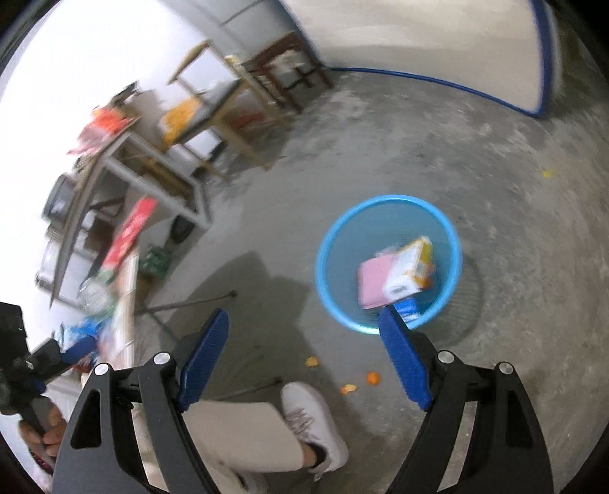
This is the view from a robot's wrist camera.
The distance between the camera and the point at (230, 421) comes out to 33.9 centimeters.
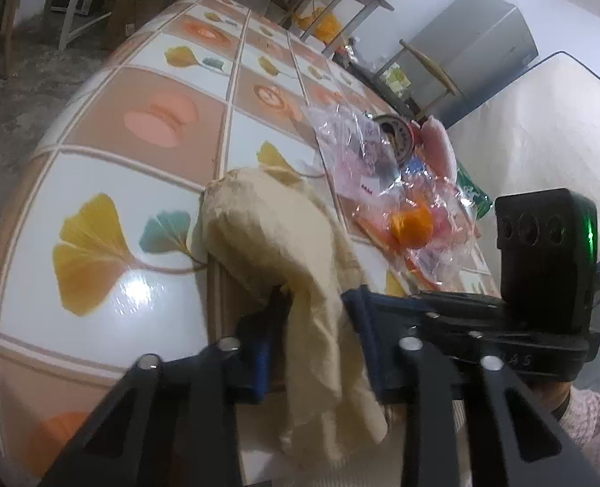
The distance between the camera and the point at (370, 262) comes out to 20.0 centimeters.
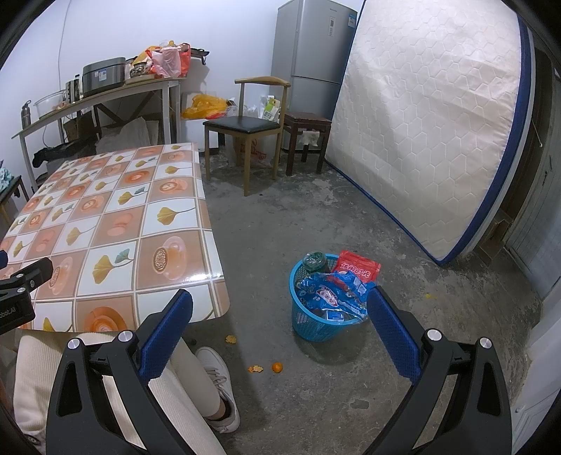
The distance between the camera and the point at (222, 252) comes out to 92.6 centimeters.
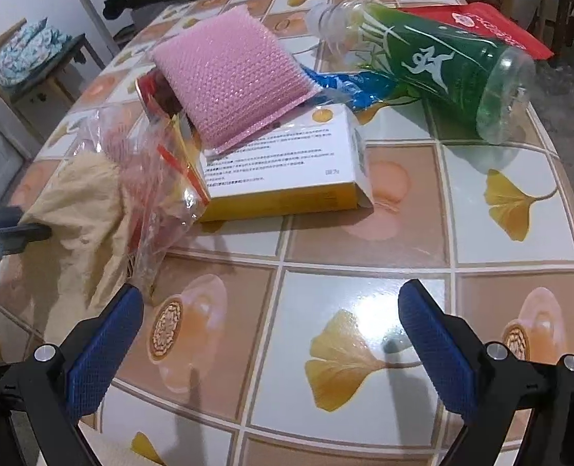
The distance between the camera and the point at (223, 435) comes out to 14.4 centimeters.
